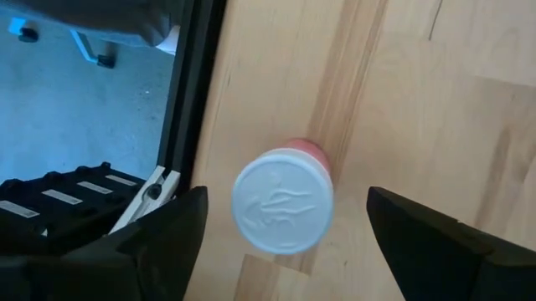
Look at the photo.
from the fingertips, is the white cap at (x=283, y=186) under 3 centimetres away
yep
